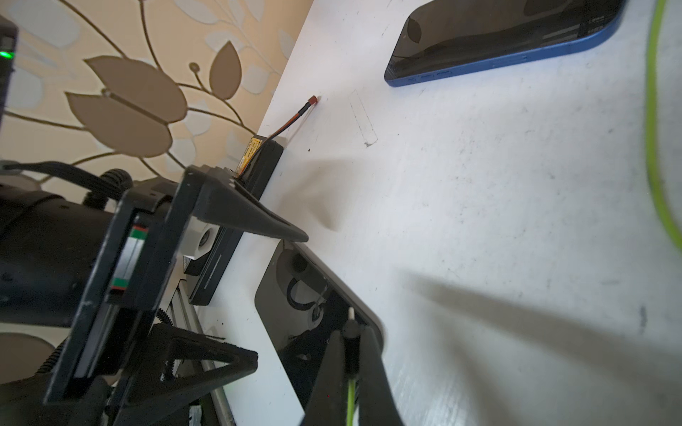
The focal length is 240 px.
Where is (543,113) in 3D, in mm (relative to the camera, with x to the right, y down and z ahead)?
(101, -46, 121)

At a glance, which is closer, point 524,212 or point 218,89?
point 524,212

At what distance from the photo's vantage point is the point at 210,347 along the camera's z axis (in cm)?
17.6

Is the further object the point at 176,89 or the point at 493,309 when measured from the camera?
the point at 176,89

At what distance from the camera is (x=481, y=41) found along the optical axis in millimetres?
155

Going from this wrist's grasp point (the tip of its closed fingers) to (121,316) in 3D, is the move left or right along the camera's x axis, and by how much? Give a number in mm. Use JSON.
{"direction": "left", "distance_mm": 117}

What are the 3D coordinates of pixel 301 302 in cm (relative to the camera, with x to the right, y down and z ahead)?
(-3.6, 7.2, 19.7)

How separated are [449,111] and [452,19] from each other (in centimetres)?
7.8

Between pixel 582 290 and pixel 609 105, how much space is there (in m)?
0.077

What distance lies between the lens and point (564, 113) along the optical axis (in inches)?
4.52

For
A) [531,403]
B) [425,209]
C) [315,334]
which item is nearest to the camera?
[531,403]

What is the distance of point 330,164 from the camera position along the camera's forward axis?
0.242 m

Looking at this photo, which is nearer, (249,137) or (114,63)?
(114,63)

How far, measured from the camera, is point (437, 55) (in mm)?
178

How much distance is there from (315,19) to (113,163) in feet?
1.461

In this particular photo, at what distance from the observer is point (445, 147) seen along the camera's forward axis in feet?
0.505

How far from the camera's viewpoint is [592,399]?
3.17 inches

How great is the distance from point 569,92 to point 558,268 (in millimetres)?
82

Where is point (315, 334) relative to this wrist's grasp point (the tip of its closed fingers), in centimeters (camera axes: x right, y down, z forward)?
(-2.2, 3.5, 8.0)

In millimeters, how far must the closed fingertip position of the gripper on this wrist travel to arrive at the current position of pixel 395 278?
61

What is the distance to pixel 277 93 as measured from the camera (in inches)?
18.69

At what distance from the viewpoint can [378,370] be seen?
7.3 cm

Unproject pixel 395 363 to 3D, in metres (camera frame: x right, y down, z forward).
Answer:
(0.027, 0.078, 0.130)

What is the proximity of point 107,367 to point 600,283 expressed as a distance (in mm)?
228

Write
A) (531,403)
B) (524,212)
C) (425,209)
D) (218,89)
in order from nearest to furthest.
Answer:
(531,403) < (524,212) < (425,209) < (218,89)

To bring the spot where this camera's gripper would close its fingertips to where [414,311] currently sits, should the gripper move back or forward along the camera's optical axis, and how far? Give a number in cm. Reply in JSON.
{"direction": "forward", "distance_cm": 3.7}

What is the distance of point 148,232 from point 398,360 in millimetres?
145
